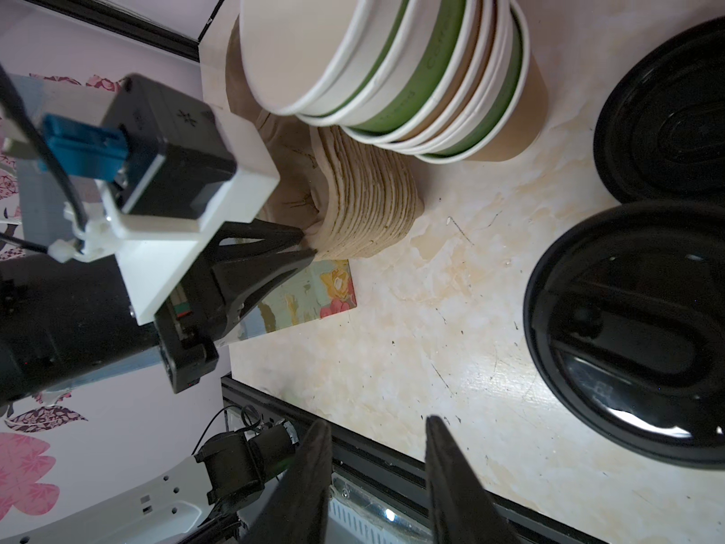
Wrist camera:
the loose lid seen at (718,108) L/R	right
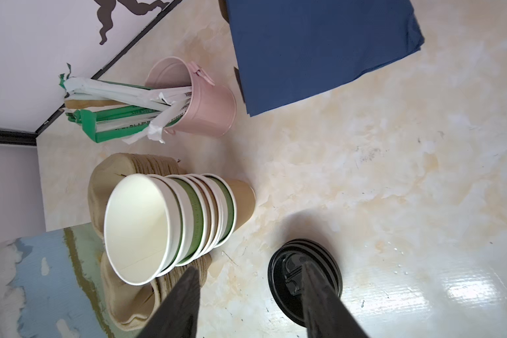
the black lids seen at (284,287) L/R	right
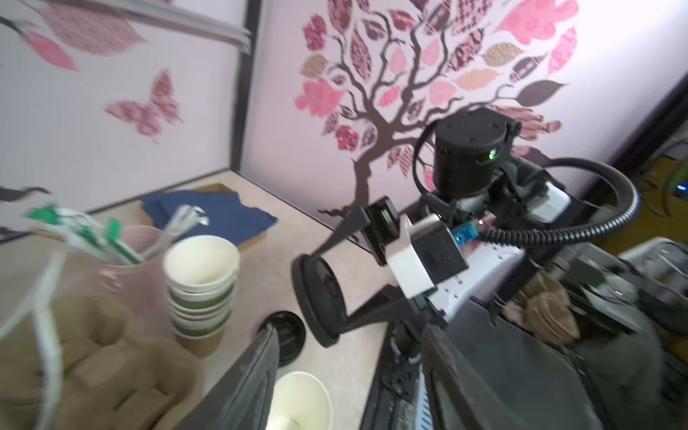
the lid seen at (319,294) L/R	left
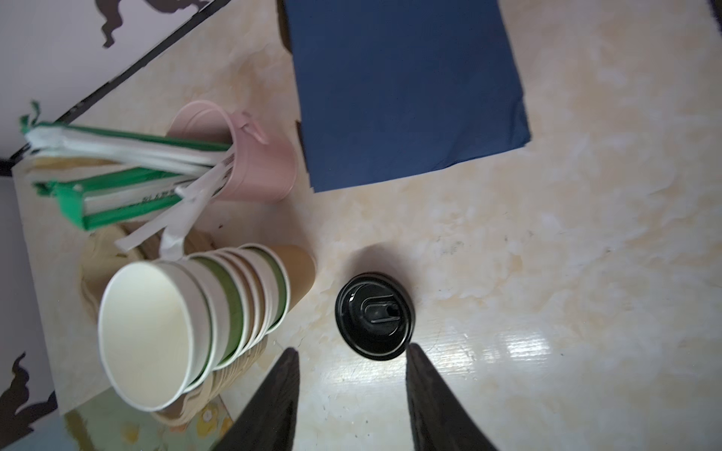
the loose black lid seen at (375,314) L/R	right
